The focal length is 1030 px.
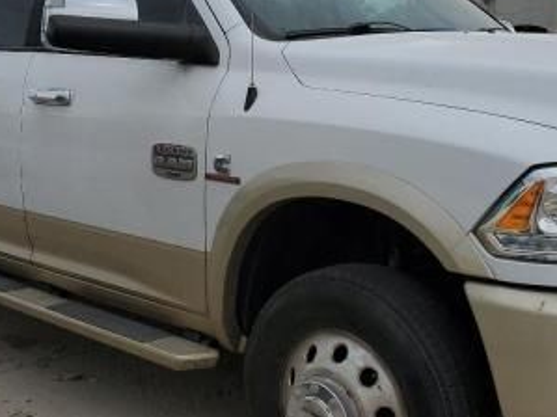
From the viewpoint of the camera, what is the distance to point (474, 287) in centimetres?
262

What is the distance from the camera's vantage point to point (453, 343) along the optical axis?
2753 mm

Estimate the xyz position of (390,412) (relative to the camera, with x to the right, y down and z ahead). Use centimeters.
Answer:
(31, 57, 287)

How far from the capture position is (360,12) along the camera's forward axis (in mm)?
3754

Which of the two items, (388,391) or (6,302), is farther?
(6,302)

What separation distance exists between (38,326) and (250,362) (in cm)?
246

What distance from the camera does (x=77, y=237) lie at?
3950 mm

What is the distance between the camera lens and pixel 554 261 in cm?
252

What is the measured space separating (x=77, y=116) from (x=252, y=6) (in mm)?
823

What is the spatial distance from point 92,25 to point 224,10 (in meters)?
0.47

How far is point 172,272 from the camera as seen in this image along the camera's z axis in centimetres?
357

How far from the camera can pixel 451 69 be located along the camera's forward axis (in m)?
2.89

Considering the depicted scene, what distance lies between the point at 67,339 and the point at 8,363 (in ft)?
1.36

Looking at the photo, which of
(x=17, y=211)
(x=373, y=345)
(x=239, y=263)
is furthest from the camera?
(x=17, y=211)

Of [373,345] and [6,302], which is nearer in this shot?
[373,345]

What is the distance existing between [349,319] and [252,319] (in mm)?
685

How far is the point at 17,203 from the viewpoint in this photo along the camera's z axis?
421cm

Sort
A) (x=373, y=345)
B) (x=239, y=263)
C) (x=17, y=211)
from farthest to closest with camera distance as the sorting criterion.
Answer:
(x=17, y=211), (x=239, y=263), (x=373, y=345)

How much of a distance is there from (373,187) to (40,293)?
1.97m

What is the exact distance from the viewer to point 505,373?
2.59m

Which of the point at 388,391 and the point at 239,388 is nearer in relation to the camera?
the point at 388,391

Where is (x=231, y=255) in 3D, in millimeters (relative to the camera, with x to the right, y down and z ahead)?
(-150, 153, 3328)

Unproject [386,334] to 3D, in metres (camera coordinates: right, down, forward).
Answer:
(0.29, 0.34, 2.79)
